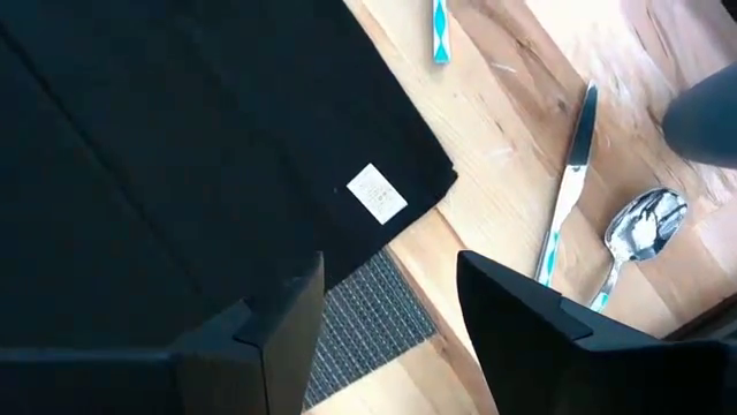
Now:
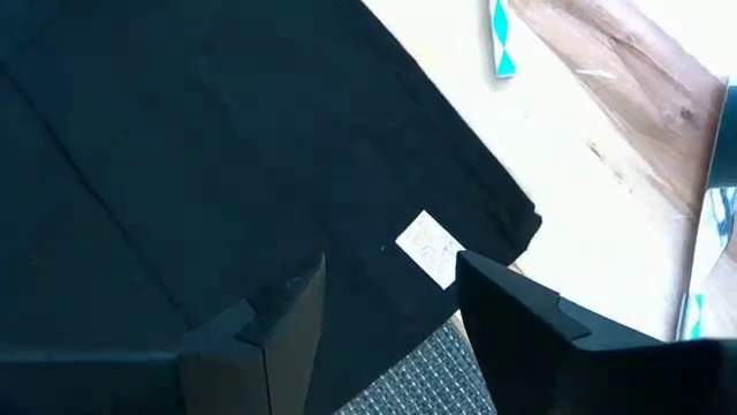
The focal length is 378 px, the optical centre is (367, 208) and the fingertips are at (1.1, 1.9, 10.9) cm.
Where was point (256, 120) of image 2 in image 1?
[236, 78]
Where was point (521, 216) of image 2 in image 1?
[442, 172]
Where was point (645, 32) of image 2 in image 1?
[541, 41]
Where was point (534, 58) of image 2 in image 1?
[463, 51]
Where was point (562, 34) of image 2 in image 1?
[484, 34]
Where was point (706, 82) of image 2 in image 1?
[576, 83]
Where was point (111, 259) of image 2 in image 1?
[96, 192]
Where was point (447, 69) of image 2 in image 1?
[397, 53]
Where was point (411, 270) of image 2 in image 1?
[357, 208]
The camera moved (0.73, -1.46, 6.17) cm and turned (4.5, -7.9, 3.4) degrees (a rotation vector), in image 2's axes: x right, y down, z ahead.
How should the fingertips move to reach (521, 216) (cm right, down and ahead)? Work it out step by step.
Match in image 1: (442, 172)
Lens distortion: small
Without the rotation = (442, 172) rotated by (-4.5, 7.9, -3.4) degrees = (496, 195)
Disparity in x = 496 - 521 = -25 px
Pixels from centre = 496 - 367 = 129 px
Depth = (focal length * move right - pixels from centre * move ahead) / disparity = (378 * 0.73 - 129 * 6.17) / (-25) = (275.94 - 795.93) / (-25) = -519.99 / (-25) = 20.8 cm
Right of the camera = (x - centre x) * depth / focal length = (521 - 367) * 20.8 / 378 = 8.5 cm
Down from the camera = (y - centre y) * depth / focal length = (216 - 208) * 20.8 / 378 = 0.4 cm
From the fingertips = (right, down, depth) - fingertips = (8.5, 0.4, 20.8) - (1.1, 1.9, 10.9) = (7.4, -1.5, 9.9) cm
If I closed now, would that point be between the fingertips? no
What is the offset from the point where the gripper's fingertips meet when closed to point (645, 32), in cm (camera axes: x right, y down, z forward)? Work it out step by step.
Match in image 1: (541, 41)
Lens distortion: small
Without the rotation = (541, 41) rotated by (-4.5, 7.9, -3.4) degrees = (591, 53)
Disparity in x = 591 - 645 = -54 px
Pixels from centre = 591 - 367 = 224 px
Depth = (focal length * move right - pixels from centre * move ahead) / disparity = (378 * 0.73 - 224 * 6.17) / (-54) = (275.94 - 1382.08) / (-54) = -1106.14 / (-54) = 20.5 cm
Right of the camera ~ 15.4 cm
Down from the camera ~ -9.6 cm
From the fingertips = (right, down, depth) - fingertips = (15.4, -9.6, 20.5) - (1.1, 1.9, 10.9) = (14.3, -11.5, 9.6) cm
If I closed now, would that point be between the fingertips? no
